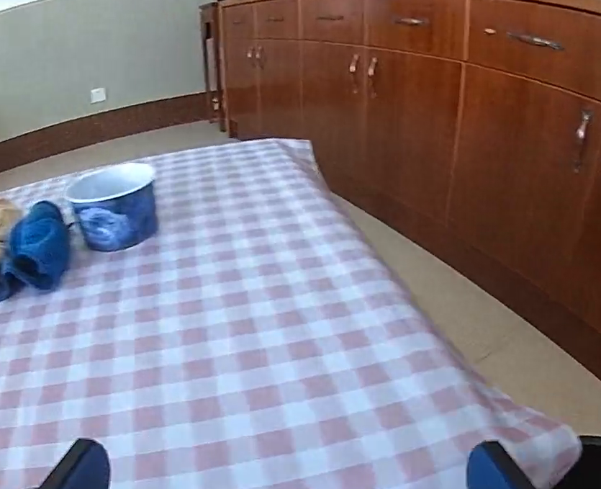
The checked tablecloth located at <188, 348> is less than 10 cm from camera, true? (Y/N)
N
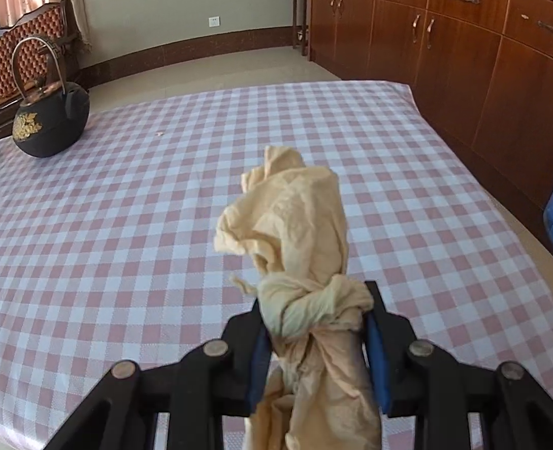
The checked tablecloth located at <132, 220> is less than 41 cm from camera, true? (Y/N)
Y
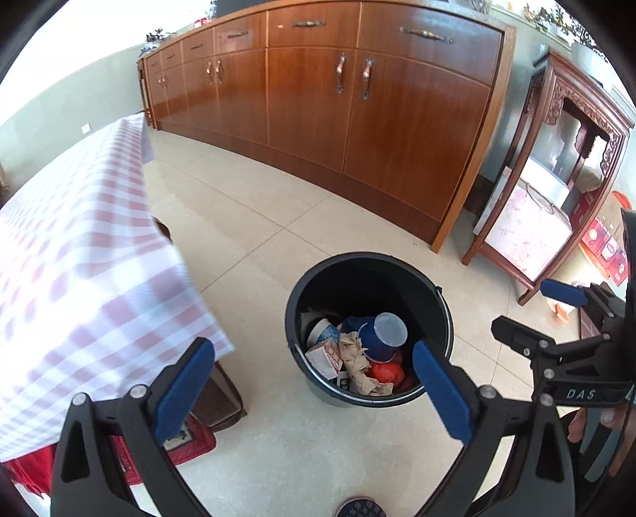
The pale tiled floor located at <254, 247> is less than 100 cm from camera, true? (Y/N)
Y
